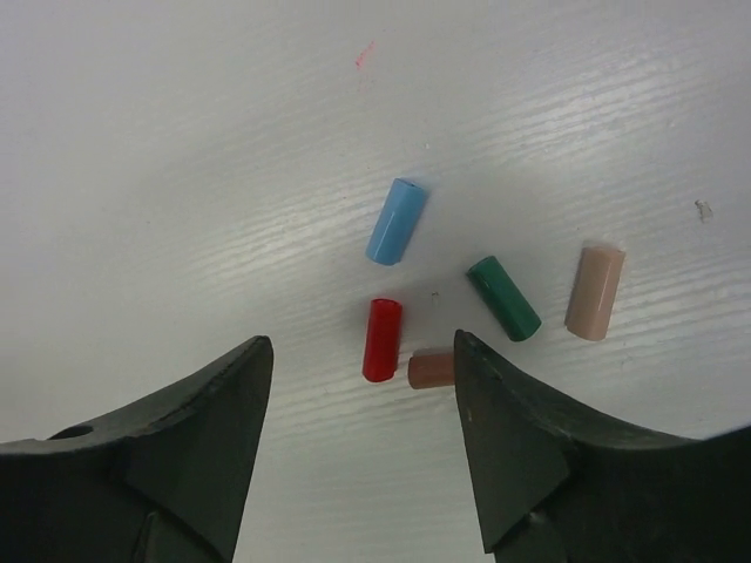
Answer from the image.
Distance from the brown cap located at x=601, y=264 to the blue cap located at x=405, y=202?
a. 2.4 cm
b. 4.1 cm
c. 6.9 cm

c

